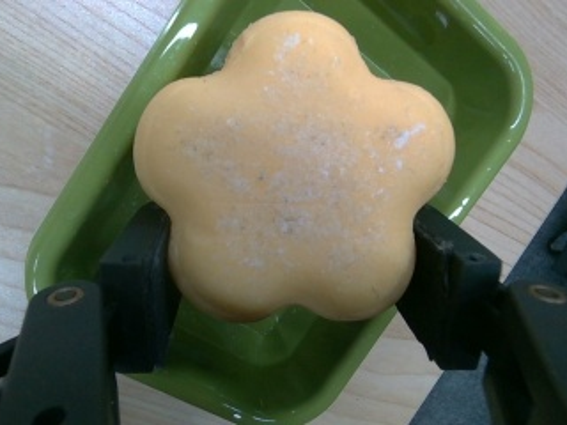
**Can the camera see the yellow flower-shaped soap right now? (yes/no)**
yes

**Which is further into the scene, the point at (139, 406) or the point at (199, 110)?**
the point at (139, 406)

